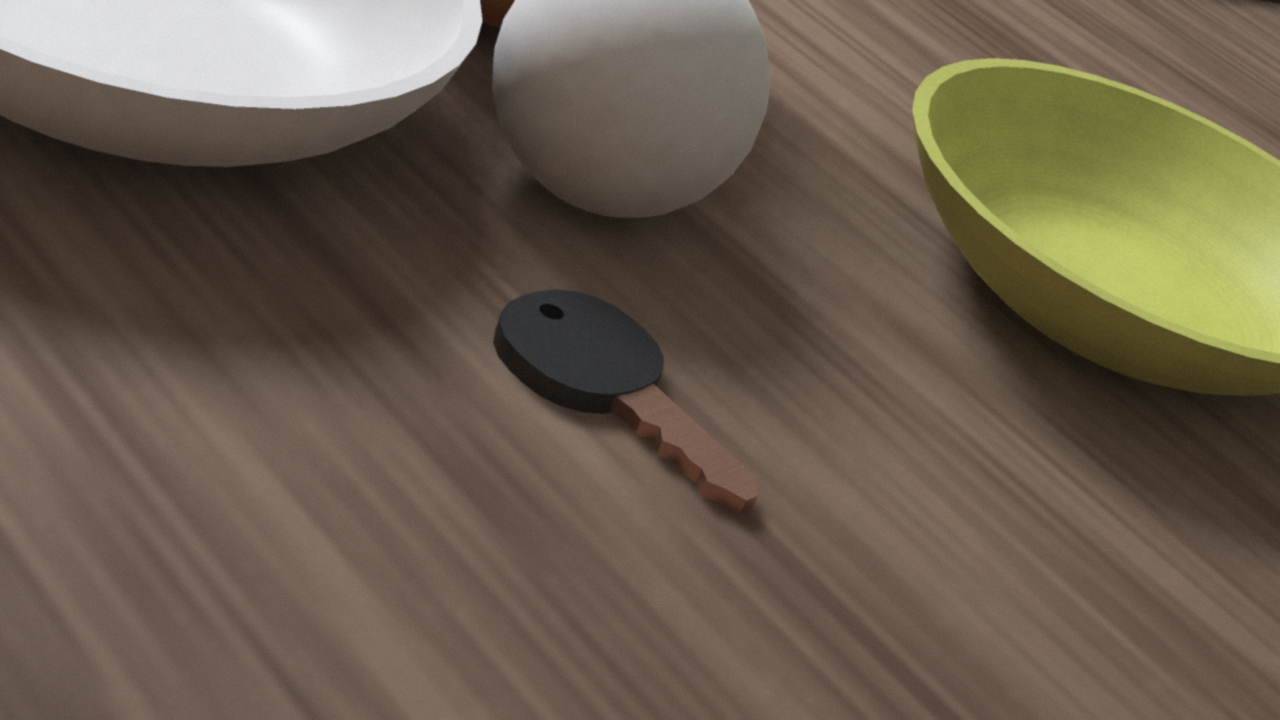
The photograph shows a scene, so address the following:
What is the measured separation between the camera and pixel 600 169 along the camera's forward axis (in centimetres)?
29.9

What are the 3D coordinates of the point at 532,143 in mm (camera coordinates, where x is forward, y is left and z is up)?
(303, 17, 35)

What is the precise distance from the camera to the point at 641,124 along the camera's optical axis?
0.29 meters

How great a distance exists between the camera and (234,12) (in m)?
0.33

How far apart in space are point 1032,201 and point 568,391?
137 mm

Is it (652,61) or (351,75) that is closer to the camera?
(652,61)

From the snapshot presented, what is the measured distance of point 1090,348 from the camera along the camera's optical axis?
1.048ft

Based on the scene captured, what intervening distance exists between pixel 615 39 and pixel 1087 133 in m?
0.13

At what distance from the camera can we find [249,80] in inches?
12.29

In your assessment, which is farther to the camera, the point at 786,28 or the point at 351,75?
the point at 786,28

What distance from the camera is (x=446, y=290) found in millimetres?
289

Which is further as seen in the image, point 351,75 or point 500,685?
point 351,75

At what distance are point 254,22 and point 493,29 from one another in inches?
2.13

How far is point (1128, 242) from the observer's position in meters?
0.37

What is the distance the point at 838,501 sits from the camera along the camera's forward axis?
0.28 meters

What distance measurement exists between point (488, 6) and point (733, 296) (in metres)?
0.08

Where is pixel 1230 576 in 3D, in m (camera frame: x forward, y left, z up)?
(0.296, -0.092, -0.034)
